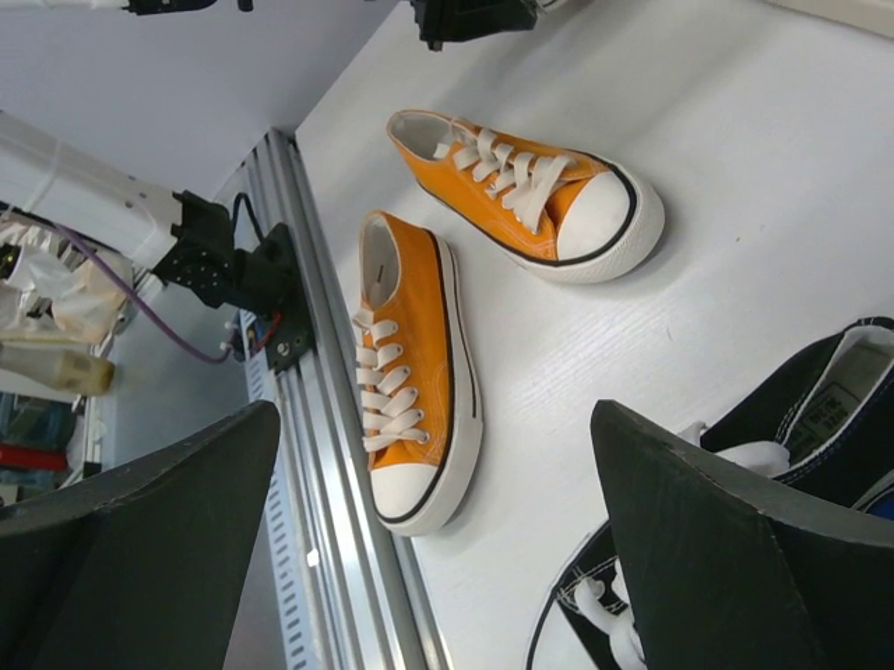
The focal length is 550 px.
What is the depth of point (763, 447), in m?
0.217
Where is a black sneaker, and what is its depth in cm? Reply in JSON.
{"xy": [824, 419], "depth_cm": 25.0}
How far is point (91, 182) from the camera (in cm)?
44.5
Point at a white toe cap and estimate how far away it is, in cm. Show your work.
Location: (594, 219)
Edges: (564, 258), (621, 181)
Size in pixels = sqrt((621 - 564)^2 + (258 - 181)^2) = 96 px
Physical size ≈ 5.8 cm
Depth = focal length * physical size / size in pixels = 550 * 5.8 / 96 = 33.2 cm
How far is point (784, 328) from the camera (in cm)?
29.0
